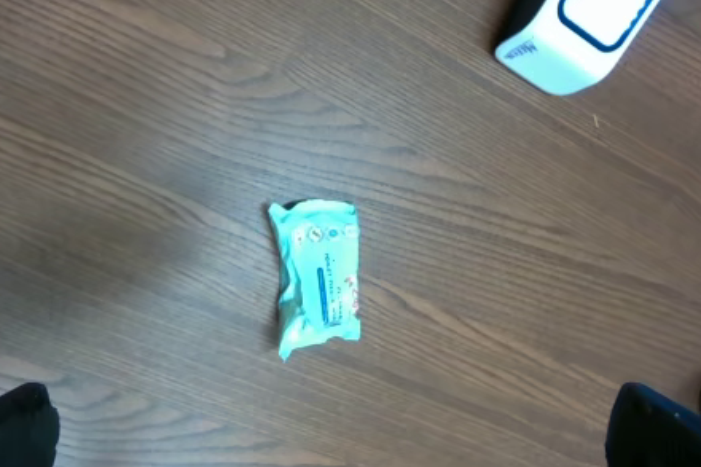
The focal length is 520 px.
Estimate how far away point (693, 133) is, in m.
0.56
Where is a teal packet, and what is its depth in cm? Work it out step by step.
Pixel: (316, 228)
Opposite edges: (312, 199), (323, 341)
Span in the image = sqrt((323 - 312)**2 + (341 - 199)**2) = 142 px
Actual span ~ 11.6 cm
Depth = focal length * actual span / span in the image = 520 * 11.6 / 142 = 42.5 cm
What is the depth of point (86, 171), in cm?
39.2
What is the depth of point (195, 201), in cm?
41.6
